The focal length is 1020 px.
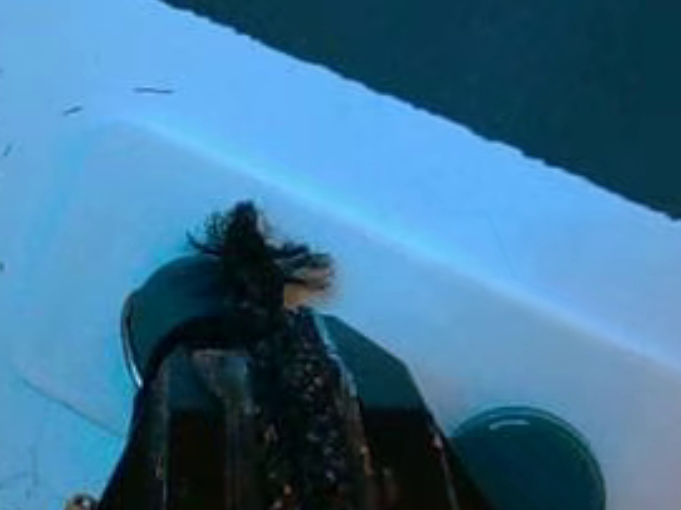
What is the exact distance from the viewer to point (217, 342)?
10.2 cm

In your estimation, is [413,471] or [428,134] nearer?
[413,471]

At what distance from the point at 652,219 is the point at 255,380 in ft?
0.215

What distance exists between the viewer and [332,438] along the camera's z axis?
8.2 cm

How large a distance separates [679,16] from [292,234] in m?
0.060

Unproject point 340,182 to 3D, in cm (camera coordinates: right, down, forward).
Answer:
(0.0, -0.9, 13.2)

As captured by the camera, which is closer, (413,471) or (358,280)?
(413,471)

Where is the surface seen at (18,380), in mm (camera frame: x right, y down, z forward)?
(-42, 17, 130)

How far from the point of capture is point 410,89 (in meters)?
0.138

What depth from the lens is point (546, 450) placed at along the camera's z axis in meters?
0.120

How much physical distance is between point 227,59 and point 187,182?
0.019 m

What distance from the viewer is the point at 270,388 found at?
0.290 feet

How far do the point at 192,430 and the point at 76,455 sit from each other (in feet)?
0.181

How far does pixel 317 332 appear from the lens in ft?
0.325

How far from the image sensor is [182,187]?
0.130 meters

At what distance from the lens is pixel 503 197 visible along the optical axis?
0.439 feet

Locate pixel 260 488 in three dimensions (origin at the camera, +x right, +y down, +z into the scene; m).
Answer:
(-0.006, 0.018, 0.078)

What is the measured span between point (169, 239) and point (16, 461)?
0.117ft

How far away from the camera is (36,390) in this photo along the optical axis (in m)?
0.130

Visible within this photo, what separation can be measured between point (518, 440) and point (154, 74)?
0.214 ft

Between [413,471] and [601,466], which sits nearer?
[413,471]
